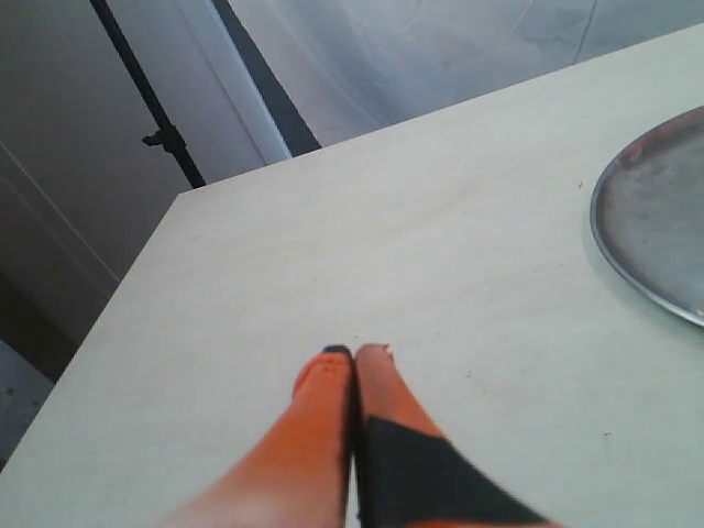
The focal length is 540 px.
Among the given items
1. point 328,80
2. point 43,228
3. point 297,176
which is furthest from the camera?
point 43,228

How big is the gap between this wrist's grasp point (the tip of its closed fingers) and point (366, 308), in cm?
31.1

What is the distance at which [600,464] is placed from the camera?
0.270 metres

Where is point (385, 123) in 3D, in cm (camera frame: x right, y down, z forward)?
(5.7, -18.7, 87.2)

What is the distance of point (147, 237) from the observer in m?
1.253

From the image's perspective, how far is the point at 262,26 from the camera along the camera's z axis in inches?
31.55

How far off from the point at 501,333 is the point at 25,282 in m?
1.379

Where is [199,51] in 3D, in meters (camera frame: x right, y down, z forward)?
(-0.265, -0.333, 0.962)

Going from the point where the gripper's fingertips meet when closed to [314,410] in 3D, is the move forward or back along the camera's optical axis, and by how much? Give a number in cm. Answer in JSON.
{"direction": "back", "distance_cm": 3.3}

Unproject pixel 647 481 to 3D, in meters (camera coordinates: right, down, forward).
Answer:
(0.139, 0.113, 0.256)

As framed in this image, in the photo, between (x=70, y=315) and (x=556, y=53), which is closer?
(x=556, y=53)

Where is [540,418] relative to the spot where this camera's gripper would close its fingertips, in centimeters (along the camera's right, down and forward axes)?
(10.3, 6.7, 18.1)

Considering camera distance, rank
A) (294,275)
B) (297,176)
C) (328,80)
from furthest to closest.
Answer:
1. (328,80)
2. (297,176)
3. (294,275)

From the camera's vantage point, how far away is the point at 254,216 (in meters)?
0.640

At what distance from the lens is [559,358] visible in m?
0.327

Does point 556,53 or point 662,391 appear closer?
point 662,391

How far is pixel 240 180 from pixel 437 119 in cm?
28.0

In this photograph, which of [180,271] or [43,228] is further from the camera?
[43,228]

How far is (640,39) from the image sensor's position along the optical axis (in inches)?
29.44

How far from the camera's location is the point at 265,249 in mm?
567

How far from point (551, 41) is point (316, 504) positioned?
0.816 m

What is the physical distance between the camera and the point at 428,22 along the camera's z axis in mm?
765

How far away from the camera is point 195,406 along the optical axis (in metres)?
0.416

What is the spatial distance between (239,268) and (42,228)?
93.3 centimetres

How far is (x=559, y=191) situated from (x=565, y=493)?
0.260 m

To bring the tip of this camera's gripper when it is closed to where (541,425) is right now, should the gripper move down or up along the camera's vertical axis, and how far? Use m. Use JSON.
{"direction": "down", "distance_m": 0.069}

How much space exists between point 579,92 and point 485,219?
0.726 feet
